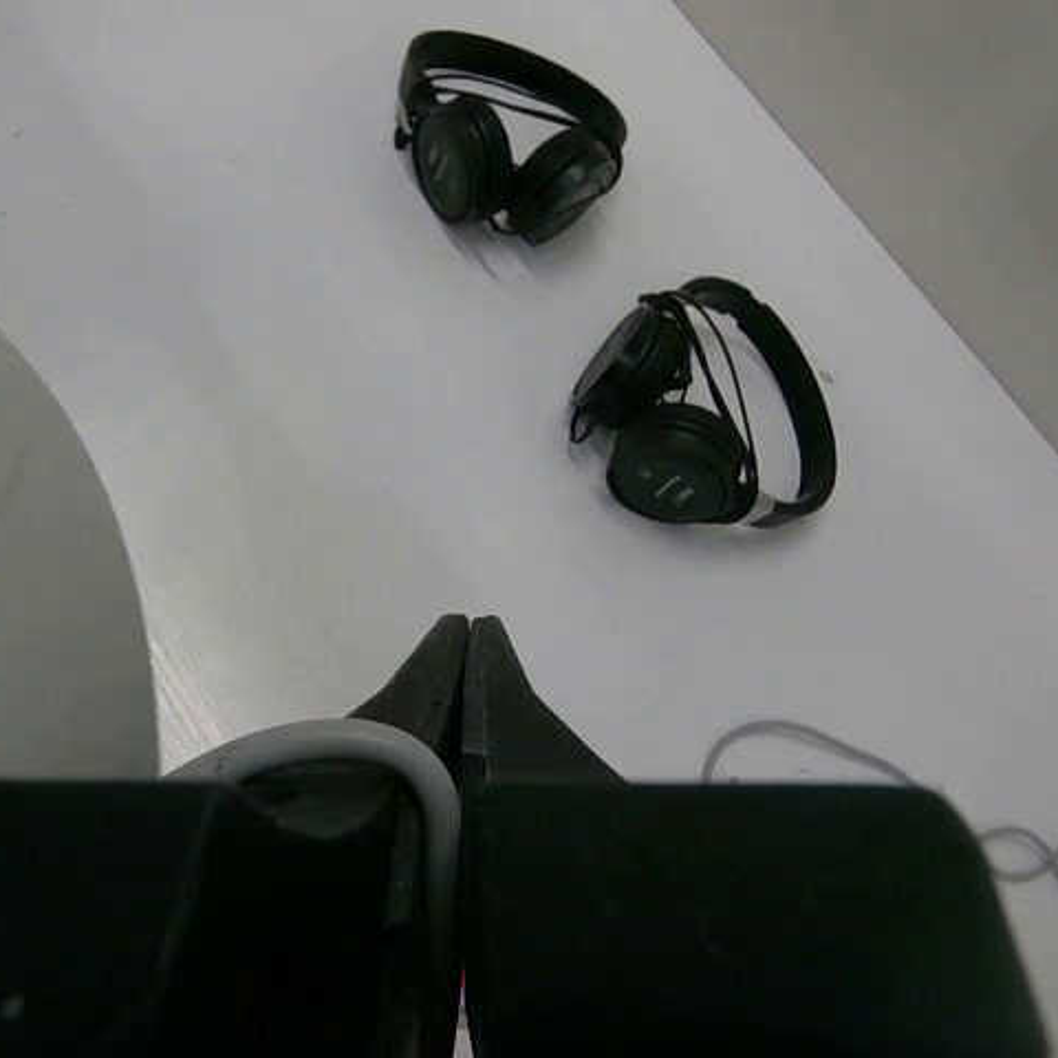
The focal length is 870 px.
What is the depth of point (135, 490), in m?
0.398
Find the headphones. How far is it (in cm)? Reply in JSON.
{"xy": [470, 177], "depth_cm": 48.3}
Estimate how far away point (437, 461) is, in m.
0.456
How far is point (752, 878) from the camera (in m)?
0.031
